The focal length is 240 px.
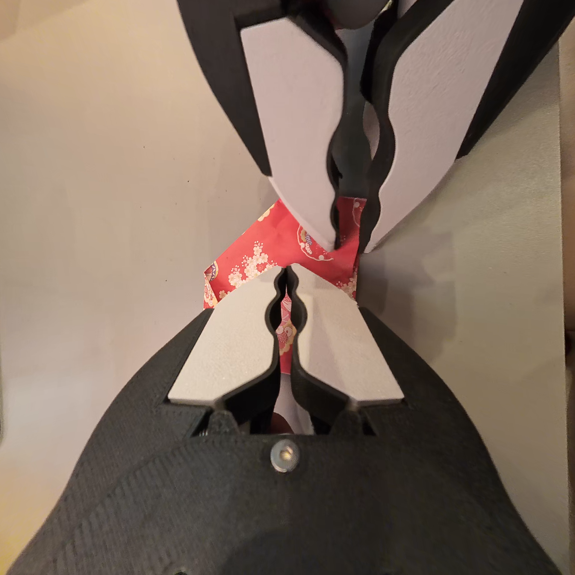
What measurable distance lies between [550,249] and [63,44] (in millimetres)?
357

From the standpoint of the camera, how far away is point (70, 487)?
0.048m

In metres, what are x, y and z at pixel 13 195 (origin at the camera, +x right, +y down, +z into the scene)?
(-0.239, -0.081, 0.210)

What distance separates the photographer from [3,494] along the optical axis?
219 mm

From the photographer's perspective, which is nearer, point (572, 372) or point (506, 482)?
point (506, 482)

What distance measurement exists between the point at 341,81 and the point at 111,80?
0.208 metres

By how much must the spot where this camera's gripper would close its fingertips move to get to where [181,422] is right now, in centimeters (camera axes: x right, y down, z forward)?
(-2.6, 4.3, -8.5)

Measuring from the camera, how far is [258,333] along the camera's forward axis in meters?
0.083

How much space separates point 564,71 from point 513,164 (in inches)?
2.23

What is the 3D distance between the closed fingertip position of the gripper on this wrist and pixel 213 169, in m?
0.085

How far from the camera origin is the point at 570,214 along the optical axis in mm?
140

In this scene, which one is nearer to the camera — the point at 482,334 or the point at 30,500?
the point at 482,334

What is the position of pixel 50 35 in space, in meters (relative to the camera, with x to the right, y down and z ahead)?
(-0.193, -0.205, 0.196)

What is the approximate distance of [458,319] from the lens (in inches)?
4.83

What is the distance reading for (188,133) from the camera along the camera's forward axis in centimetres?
16.3

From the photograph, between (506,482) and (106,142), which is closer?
(506,482)

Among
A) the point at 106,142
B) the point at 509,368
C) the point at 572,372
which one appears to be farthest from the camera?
the point at 106,142

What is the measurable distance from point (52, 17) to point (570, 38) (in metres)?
0.347

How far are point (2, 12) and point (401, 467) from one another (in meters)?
0.419

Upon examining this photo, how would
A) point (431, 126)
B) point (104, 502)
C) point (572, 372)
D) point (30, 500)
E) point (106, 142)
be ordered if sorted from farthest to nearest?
1. point (30, 500)
2. point (106, 142)
3. point (572, 372)
4. point (431, 126)
5. point (104, 502)

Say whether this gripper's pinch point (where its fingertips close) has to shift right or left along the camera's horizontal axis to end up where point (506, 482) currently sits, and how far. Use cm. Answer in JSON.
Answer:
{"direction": "right", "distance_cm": 10.6}

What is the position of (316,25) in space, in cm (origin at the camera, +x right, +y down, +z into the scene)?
(0.8, -6.9, 6.3)

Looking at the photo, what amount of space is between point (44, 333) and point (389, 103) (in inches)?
11.17

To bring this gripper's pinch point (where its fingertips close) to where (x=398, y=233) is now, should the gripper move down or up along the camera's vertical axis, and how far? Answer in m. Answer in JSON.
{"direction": "up", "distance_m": 0.018}

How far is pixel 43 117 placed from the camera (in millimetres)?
199

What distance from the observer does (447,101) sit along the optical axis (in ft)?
0.226

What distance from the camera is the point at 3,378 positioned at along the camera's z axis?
217 mm
